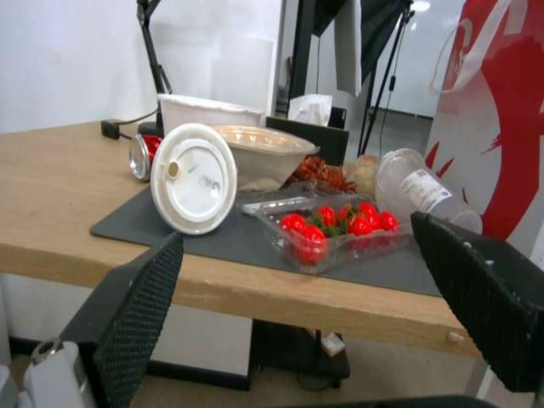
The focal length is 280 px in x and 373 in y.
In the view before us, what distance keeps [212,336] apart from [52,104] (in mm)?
750

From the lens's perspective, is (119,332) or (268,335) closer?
(119,332)

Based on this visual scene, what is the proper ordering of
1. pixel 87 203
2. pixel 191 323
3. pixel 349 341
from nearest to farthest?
pixel 87 203 → pixel 191 323 → pixel 349 341

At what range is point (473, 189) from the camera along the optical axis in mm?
396

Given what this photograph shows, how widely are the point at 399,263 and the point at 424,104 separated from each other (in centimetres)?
243.5

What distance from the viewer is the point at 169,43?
76.2 centimetres

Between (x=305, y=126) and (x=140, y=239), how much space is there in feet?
1.71

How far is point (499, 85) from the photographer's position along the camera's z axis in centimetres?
36.0

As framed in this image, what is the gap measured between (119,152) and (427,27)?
2.43 m

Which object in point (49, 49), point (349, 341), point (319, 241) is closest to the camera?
point (319, 241)

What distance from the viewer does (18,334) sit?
1010 mm

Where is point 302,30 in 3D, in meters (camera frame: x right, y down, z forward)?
(0.100, -0.461, 0.940)

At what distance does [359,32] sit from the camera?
1169 mm

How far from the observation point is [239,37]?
72.7 centimetres

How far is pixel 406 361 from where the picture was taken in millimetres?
1314

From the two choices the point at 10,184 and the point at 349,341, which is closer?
the point at 10,184

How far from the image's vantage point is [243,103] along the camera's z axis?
76.7 cm

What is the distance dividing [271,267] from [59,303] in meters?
1.07

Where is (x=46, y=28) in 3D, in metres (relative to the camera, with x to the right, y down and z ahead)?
(-0.640, -0.383, 0.763)

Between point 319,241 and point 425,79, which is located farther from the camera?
point 425,79

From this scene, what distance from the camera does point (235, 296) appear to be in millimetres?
227

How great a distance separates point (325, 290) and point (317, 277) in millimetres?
17

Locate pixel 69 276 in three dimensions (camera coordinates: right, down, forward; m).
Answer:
(-0.170, 0.042, 0.228)
